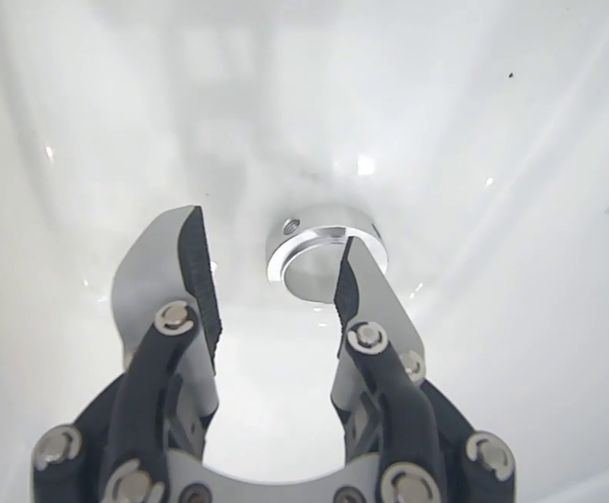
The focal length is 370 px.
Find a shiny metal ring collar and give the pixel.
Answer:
(300, 241)

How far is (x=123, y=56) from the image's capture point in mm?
99

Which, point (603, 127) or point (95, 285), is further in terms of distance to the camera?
point (95, 285)

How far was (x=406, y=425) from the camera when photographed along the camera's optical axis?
72 mm

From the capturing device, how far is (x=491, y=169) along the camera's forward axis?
0.454 feet

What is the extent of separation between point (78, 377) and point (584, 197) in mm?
280

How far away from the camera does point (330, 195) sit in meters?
0.141

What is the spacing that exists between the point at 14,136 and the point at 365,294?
125 millimetres

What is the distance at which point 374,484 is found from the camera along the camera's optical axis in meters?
0.063

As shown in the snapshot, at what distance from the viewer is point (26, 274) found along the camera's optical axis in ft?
0.500

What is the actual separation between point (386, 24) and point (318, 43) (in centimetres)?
1.9

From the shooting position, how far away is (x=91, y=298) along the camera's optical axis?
0.168m

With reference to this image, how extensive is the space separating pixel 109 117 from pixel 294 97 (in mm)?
60

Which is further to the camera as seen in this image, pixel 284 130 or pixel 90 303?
pixel 90 303

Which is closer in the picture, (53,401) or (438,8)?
(438,8)

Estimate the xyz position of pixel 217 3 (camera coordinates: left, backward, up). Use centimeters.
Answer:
(2.3, -9.4, 6.7)

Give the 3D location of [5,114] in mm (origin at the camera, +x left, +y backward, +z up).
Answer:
(96, -105, 44)

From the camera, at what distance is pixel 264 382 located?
23.9 cm
